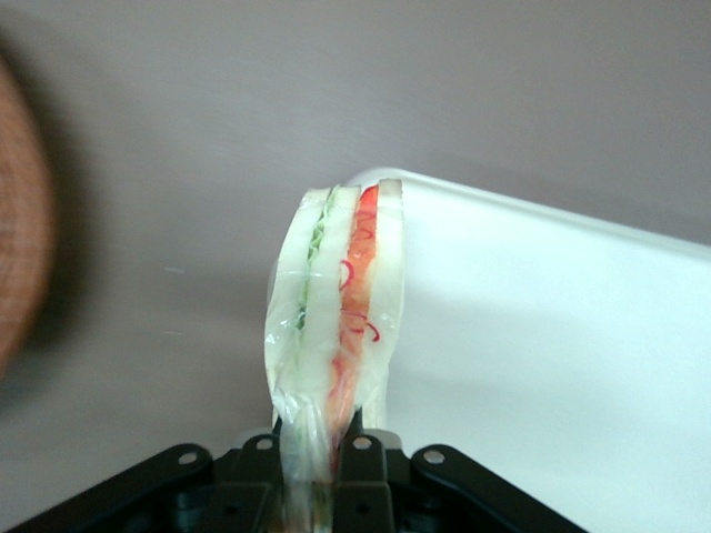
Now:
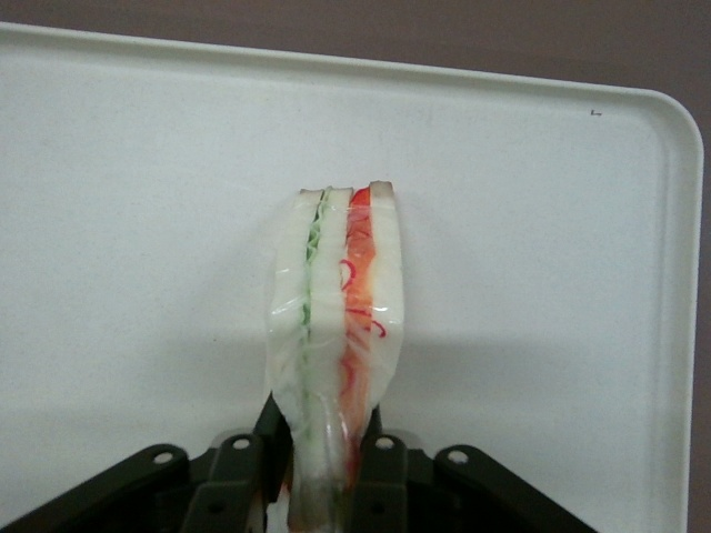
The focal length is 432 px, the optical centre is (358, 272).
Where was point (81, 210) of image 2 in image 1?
[416, 299]
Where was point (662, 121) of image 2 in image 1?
out of view
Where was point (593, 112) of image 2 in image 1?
out of view
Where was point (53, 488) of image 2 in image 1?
hidden
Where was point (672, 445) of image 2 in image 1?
out of view
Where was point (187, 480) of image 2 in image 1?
on the gripper
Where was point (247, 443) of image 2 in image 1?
on the gripper
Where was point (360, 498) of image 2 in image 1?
on the gripper
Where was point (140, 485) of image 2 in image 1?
on the gripper
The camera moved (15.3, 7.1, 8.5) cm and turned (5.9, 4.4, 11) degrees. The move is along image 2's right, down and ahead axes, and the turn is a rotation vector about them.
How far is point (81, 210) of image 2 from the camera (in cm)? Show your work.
In image 1: (416, 299)
Lens distortion: small
With the camera's turn undone = (416, 299) rotated by (-5.9, -4.4, -11) degrees = (391, 335)
Disparity in x = 391 - 81 = 310 px
Pixels from centre = 391 - 358 = 33 px
Depth = (focal length * move right - pixels from centre * move ahead) / disparity = (432 * 15.3 - 33 * 8.5) / 310 = (6609.6 - 280.5) / 310 = 6329.1 / 310 = 20.4 cm
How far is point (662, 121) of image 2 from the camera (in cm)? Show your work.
In image 1: out of view, so can't triangulate
Depth: about 23.1 cm
